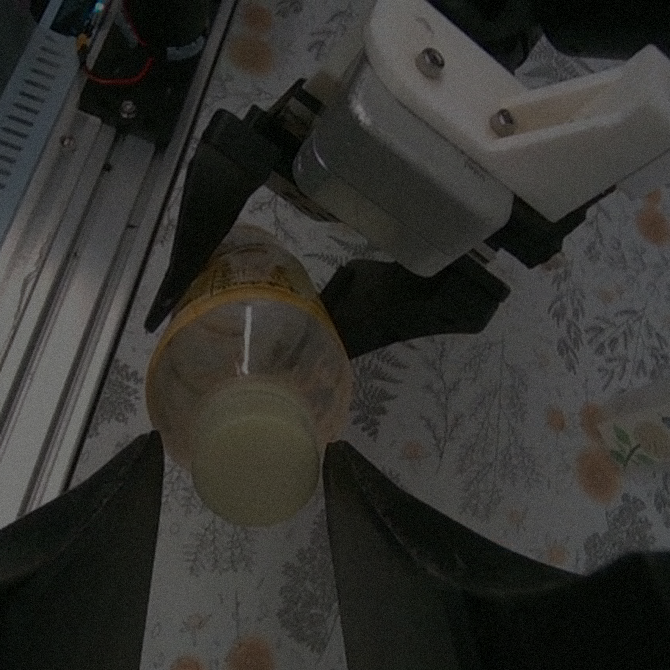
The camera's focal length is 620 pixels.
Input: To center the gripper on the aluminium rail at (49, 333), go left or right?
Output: Left.
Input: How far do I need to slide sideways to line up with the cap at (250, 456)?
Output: Right: 2 millimeters.
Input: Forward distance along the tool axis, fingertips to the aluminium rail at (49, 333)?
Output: 194 millimeters.
